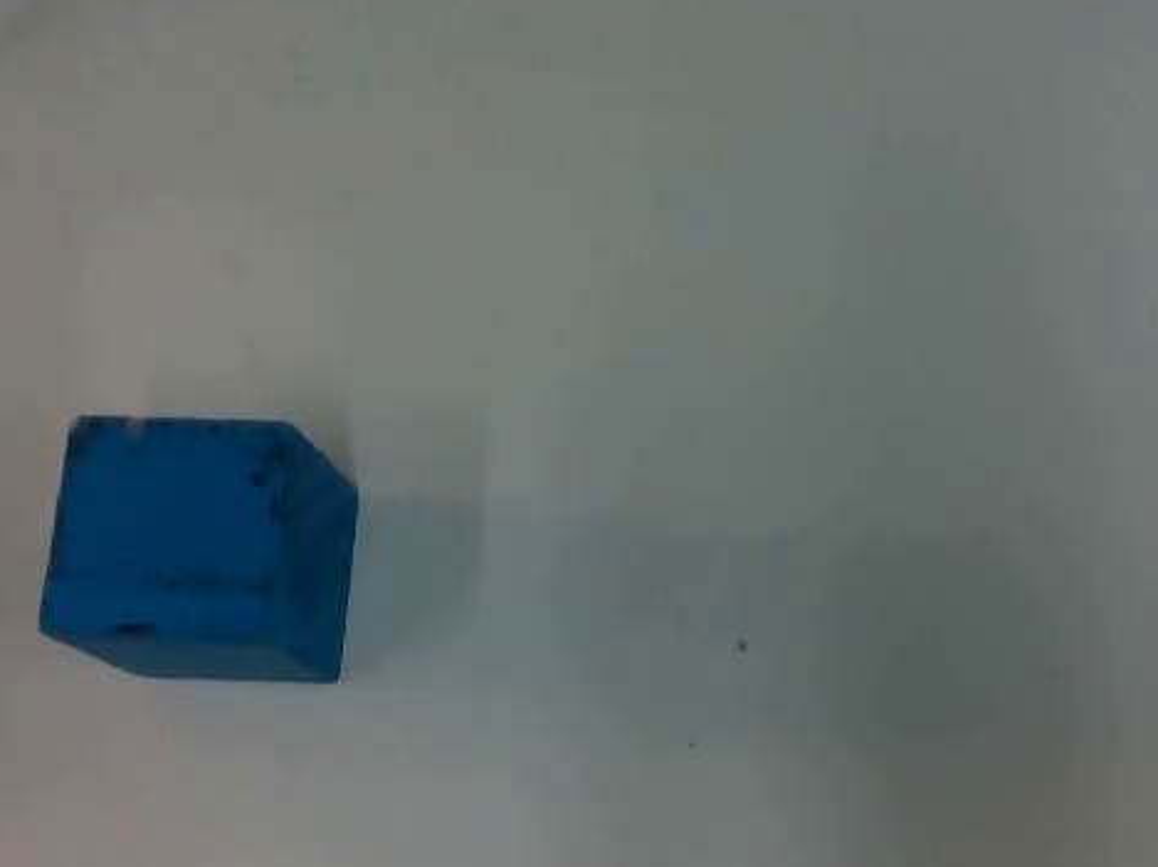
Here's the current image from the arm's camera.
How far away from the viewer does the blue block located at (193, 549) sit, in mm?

Roughly 324 mm

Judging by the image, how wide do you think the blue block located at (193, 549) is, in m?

Roughly 0.068 m

